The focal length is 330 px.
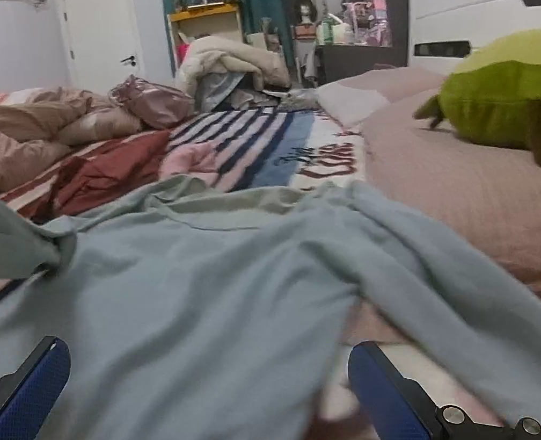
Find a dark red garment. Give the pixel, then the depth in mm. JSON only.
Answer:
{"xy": [112, 173], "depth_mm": 482}

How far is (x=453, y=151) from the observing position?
1.172ft

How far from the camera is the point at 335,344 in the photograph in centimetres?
21.1

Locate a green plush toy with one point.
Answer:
(536,98)

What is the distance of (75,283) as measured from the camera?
285 mm

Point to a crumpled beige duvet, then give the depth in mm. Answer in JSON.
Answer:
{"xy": [11, 141], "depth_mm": 701}

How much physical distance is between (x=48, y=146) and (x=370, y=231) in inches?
38.19

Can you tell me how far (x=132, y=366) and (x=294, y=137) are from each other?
2.366ft

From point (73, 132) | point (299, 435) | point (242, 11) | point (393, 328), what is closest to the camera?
point (299, 435)

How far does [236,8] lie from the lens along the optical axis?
7.948ft

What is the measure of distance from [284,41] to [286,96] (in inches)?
66.67

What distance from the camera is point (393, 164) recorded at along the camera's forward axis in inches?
16.07

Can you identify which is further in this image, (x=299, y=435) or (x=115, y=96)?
(x=115, y=96)

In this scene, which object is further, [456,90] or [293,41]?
[293,41]

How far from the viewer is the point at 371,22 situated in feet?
5.96

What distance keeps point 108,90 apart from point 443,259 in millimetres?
3566

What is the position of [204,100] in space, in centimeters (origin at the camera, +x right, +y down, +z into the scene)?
(-36.1, -70.4, 183.6)

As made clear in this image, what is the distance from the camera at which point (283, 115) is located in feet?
3.86

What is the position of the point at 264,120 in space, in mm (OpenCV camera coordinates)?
(-13, -345, 1117)

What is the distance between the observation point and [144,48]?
2784mm
